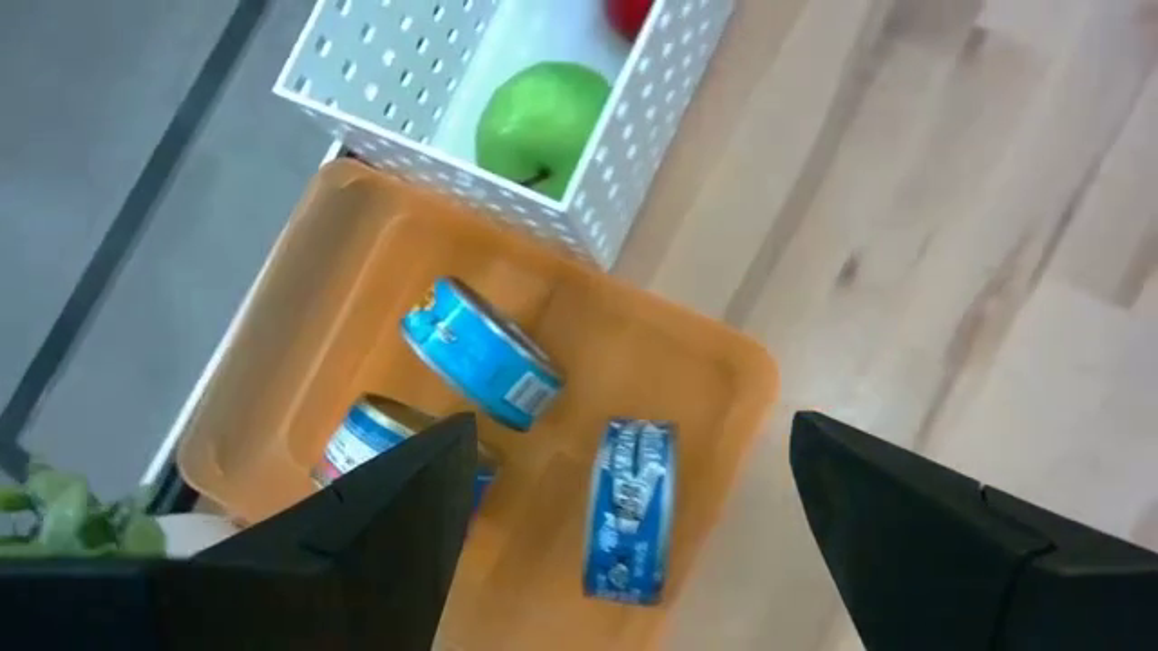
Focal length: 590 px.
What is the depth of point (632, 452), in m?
0.250
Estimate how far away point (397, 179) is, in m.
0.316
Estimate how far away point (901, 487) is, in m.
0.075
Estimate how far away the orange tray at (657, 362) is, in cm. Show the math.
Physical size: about 26.9 cm
Edges: (245, 318), (702, 542)
Size in the image = sqrt((702 - 245)^2 + (542 - 318)^2) = 509 px
Depth = focal length * physical size / size in the image = 590 * 26.9 / 509 = 31.2 cm
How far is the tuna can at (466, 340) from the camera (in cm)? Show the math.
Physical size: about 7.6 cm
Edges: (420, 303), (546, 406)
Size in the image = sqrt((546 - 420)^2 + (406 - 303)^2) = 163 px
Depth = focal length * physical size / size in the image = 590 * 7.6 / 163 = 27.5 cm
